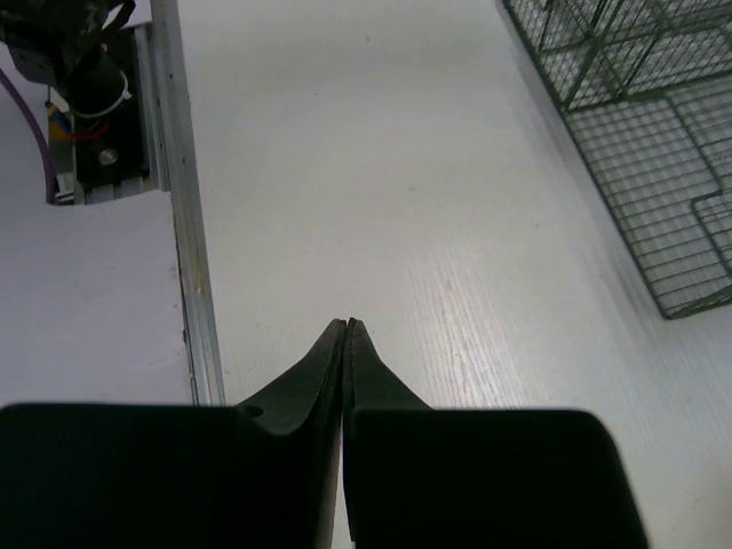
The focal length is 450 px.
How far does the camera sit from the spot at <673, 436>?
The estimated depth of the spot at <673, 436> from the camera is 0.343 metres.

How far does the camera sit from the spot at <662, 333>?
The estimated depth of the spot at <662, 333> from the camera is 0.371 metres.

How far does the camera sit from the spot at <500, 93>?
The estimated depth of the spot at <500, 93> from the camera is 0.464 metres.

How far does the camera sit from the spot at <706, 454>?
The estimated depth of the spot at <706, 454> from the camera is 0.338 metres.

